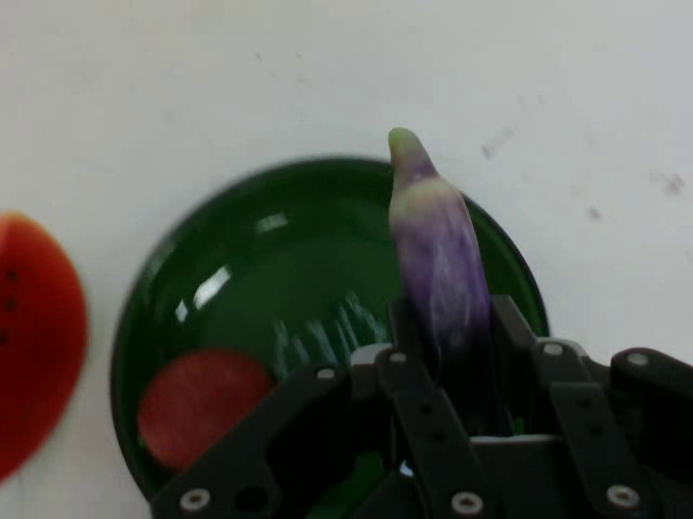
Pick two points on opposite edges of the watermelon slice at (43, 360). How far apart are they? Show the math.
True size ≈ 11.0 cm
Edges: (43, 228), (43, 441)
Apparent size = 441 − 228 = 213 px
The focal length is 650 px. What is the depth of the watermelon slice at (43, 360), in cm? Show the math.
Depth = focal length × true size ÷ apparent size = 650 × 11.0 ÷ 213 = 33.6 cm
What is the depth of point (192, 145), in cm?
39.1
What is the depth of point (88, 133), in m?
0.401
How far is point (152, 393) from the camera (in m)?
0.309
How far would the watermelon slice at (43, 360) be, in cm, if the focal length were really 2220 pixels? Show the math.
Depth = focal length × true size ÷ apparent size = 2220 × 11.0 ÷ 213 = 114.6 cm
